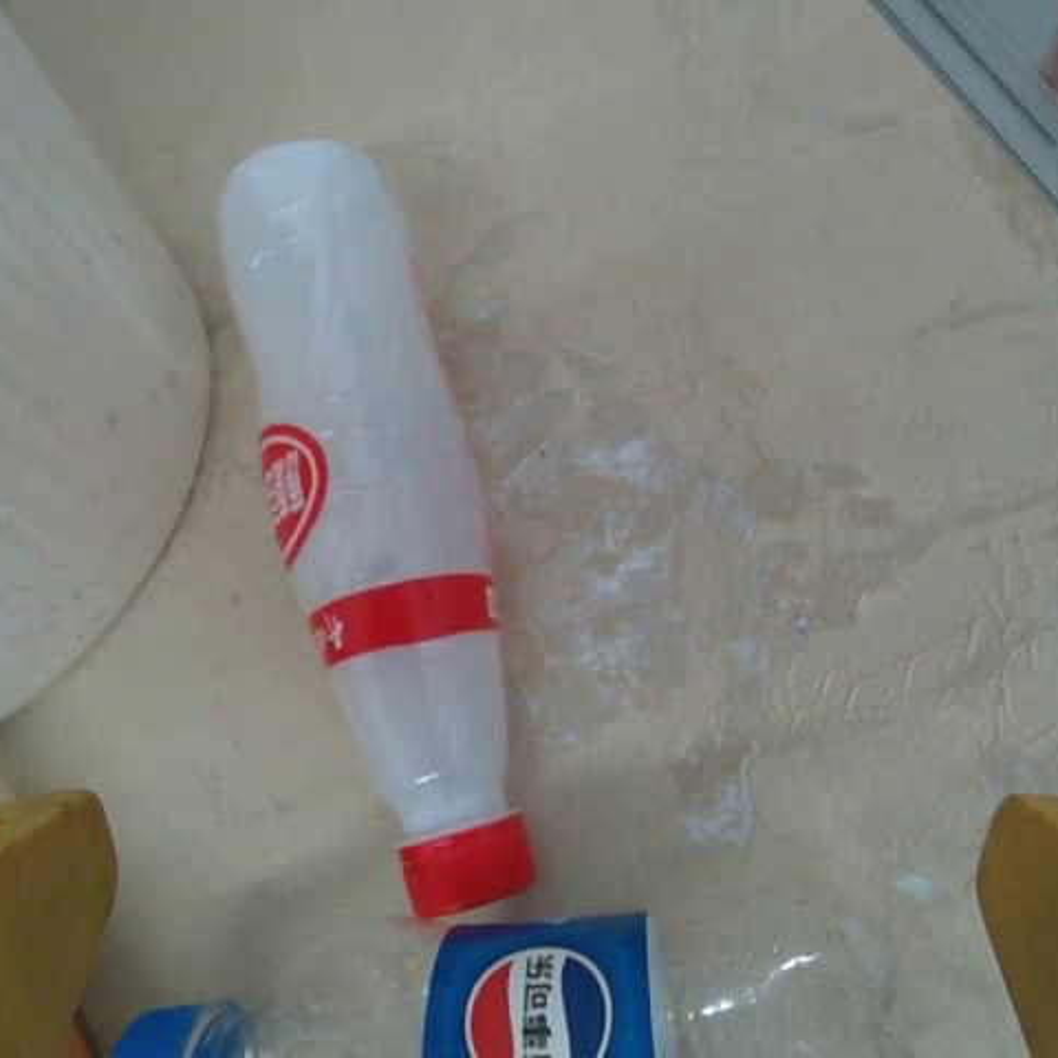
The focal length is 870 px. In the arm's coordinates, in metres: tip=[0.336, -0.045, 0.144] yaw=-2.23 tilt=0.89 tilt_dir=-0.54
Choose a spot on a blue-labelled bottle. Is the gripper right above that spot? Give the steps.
Blue-labelled bottle: pixel (545, 992)
Where the gripper would land: (624, 874)
Gap right in the picture ≈ -0.011 m
Gap up in the picture ≈ -0.021 m
Picture right, in the arm's axes = (cos(yaw), sin(yaw)) = (cos(-2.23), sin(-2.23)) = (-0.612, -0.790)
Picture up, in the arm's axes = (-sin(yaw), cos(yaw)) = (0.790, -0.612)
Move = gap right × picture right + gap up × picture up = -0.011 × (-0.612, -0.790) + (-0.021) × (0.790, -0.612) = (-0.010, 0.022) m
Target = tip + move = (0.336, -0.045) + (-0.010, 0.022) = (0.326, -0.023) m
Distance to move = √((-0.010)² + 0.022²) = 0.024 m
Lined up (within 0.02 m)? 0.024 ≥ 0.02, so no
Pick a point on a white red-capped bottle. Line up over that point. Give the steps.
White red-capped bottle: pixel (358, 530)
Where the gripper would land: (624, 874)
Gap right in the picture ≈ -0.057 m
Gap up in the picture ≈ 0.074 m
Picture right, in the arm's axes = (cos(yaw), sin(yaw)) = (cos(-2.23), sin(-2.23)) = (-0.612, -0.790)
Picture up, in the arm's axes = (-sin(yaw), cos(yaw)) = (0.790, -0.612)
Move = gap right × picture right + gap up × picture up = -0.057 × (-0.612, -0.790) + 0.074 × (0.790, -0.612) = (0.093, 0.000) m
Target = tip + move = (0.336, -0.045) + (0.093, 0.000) = (0.429, -0.045) m
Distance to move = √(0.093² + 0.000²) = 0.093 m
Lined up to begin with (within 0.02 m)? 0.093 ≥ 0.02, so no
